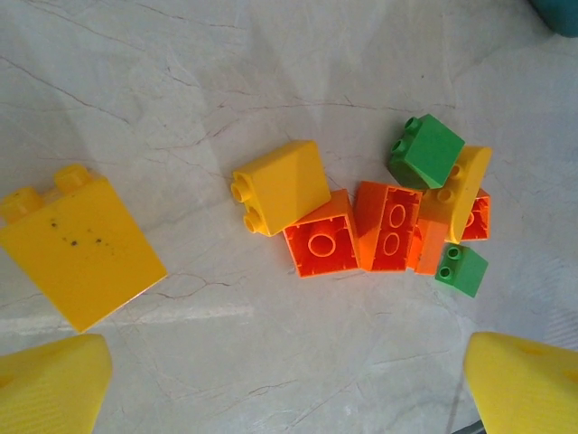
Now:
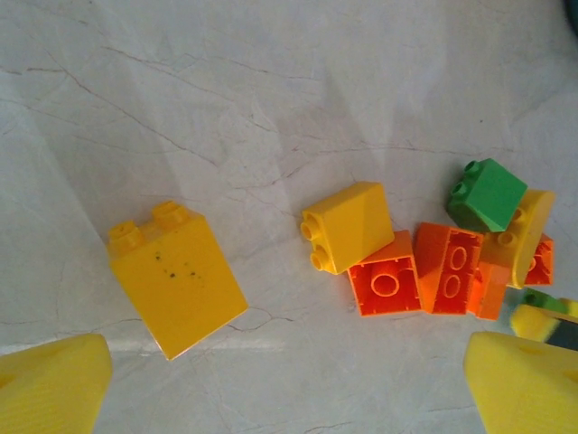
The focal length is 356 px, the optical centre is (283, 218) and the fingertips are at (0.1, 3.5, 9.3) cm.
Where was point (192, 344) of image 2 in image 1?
[106, 314]
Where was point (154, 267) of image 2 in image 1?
[49, 235]
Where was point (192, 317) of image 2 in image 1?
[102, 287]
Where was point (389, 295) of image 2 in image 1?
[327, 255]
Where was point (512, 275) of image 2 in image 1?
[450, 230]
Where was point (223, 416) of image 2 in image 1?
[161, 384]
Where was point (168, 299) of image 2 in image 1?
[71, 269]
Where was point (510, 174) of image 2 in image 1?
[449, 131]
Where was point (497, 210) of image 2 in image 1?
[435, 167]
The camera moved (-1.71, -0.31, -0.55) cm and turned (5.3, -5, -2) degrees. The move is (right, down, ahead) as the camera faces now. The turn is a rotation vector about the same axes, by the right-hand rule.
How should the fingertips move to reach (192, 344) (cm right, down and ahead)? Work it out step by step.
Same point in image 1: (106, 314)
Lens distortion: small
Without the rotation = (106, 314) rotated by (-5.3, 5, 2) degrees = (135, 340)
Parallax in x = 135 - 192 = -57 px
Pixels from centre = 135 - 283 = -148 px
Depth = (focal length * move right - pixels from centre * move ahead) / parallax = (356 * (-1.71) - (-148) * (-0.55)) / (-57) = (-608.76 - 81.4) / (-57) = -690.16 / (-57) = 12.1 cm
Right of the camera = (x - centre x) * depth / focal length = (192 - 283) * 12.1 / 356 = -3.1 cm
Down from the camera = (y - centre y) * depth / focal length = (344 - 218) * 12.1 / 356 = 4.3 cm
Offset = (right, down, depth) - fingertips = (-3.1, 4.3, 12.1) - (0.1, 3.5, 9.3) = (-3.2, 0.8, 2.8) cm
Between the fingers? no
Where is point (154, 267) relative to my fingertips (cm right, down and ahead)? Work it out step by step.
Same point in image 1: (49, 235)
Lens distortion: small
Without the rotation = (49, 235) rotated by (-5.3, 5, 2) degrees = (89, 259)
Parallax in x = 89 - 154 = -65 px
Pixels from centre = 89 - 283 = -194 px
Depth = (focal length * move right - pixels from centre * move ahead) / parallax = (356 * (-1.71) - (-194) * (-0.55)) / (-65) = (-608.76 - 106.7) / (-65) = -715.46 / (-65) = 11.0 cm
Right of the camera = (x - centre x) * depth / focal length = (154 - 283) * 11.0 / 356 = -4.0 cm
Down from the camera = (y - centre y) * depth / focal length = (267 - 218) * 11.0 / 356 = 1.5 cm
Offset = (right, down, depth) - fingertips = (-4.0, 1.5, 11.0) - (0.1, 3.5, 9.3) = (-4.1, -2.0, 1.7) cm
Between the fingers? no
